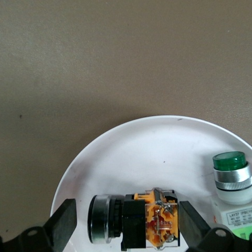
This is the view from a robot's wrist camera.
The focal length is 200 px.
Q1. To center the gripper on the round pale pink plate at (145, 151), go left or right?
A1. right

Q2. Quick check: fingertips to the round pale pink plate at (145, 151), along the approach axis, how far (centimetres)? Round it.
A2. 1

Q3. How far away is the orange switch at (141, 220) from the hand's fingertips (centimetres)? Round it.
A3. 3

